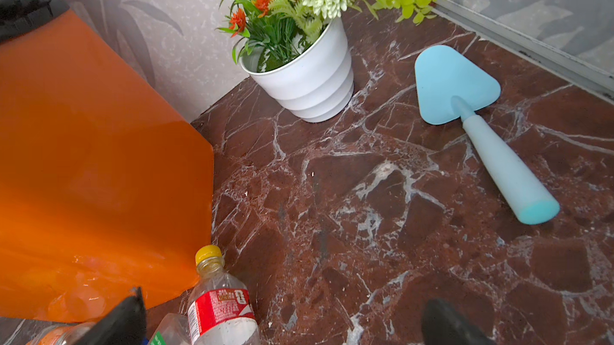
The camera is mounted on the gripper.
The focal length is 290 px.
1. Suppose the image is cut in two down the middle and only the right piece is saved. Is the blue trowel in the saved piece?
yes
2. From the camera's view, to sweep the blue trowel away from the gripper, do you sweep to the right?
yes
